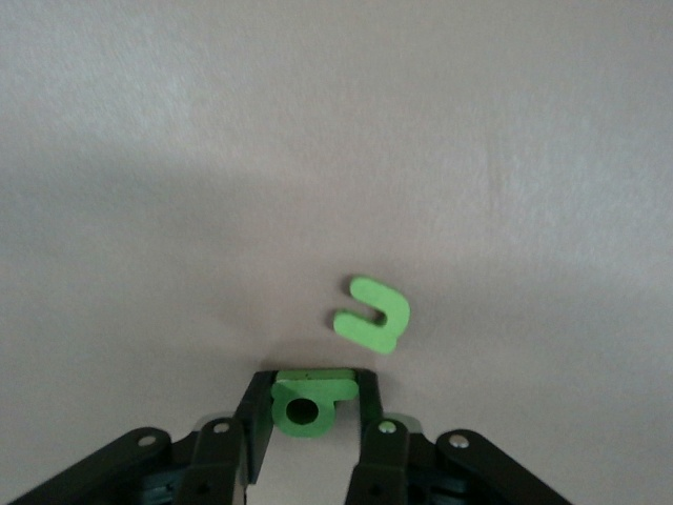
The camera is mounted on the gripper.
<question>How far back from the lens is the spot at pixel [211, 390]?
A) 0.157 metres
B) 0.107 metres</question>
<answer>A) 0.157 metres</answer>
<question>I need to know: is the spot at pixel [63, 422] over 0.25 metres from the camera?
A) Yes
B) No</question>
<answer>B) No</answer>
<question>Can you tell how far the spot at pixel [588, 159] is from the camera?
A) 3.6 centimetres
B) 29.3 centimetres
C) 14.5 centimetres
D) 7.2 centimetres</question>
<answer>C) 14.5 centimetres</answer>
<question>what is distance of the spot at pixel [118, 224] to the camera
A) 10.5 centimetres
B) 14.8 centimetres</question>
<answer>B) 14.8 centimetres</answer>
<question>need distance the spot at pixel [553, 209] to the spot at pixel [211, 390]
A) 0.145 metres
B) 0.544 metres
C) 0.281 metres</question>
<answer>A) 0.145 metres</answer>
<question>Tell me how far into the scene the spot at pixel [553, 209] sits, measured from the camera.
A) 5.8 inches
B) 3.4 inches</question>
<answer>A) 5.8 inches</answer>
